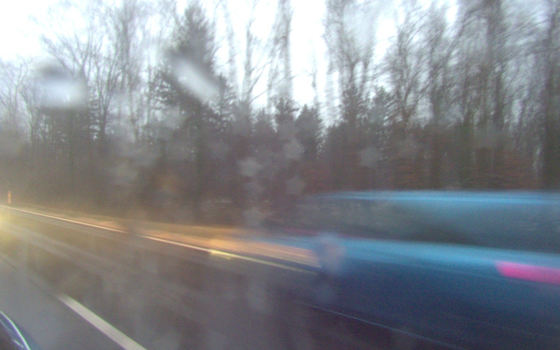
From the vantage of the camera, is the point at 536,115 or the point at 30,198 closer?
the point at 536,115

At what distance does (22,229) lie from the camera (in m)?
10.9

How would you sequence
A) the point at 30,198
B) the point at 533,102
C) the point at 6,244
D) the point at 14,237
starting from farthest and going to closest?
the point at 30,198
the point at 533,102
the point at 14,237
the point at 6,244

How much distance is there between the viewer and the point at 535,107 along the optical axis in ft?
89.5

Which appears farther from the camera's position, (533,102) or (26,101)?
(26,101)

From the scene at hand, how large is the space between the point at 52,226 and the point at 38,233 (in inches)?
87.2

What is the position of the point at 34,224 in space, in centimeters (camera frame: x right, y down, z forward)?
(-974, 191, 1246)

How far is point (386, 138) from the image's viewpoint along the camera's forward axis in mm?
13990

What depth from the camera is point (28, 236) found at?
942cm

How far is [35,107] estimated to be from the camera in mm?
55541

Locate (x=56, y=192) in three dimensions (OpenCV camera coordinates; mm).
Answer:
(-27394, 2071, 38511)

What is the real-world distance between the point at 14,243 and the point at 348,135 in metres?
16.6

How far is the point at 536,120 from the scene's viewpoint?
27.3 metres

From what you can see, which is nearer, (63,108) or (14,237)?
(14,237)

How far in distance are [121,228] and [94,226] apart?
1.13 metres

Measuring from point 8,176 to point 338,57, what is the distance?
7351 cm

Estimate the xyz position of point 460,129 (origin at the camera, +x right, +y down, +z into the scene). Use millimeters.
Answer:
(10645, -2630, 19056)

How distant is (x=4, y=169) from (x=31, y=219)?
50.8 meters

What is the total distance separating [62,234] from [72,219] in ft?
22.0

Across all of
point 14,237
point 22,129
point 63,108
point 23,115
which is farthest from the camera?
point 23,115

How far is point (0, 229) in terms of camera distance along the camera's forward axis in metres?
10.9

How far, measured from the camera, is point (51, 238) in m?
9.00

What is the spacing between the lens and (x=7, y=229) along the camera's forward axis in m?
10.9
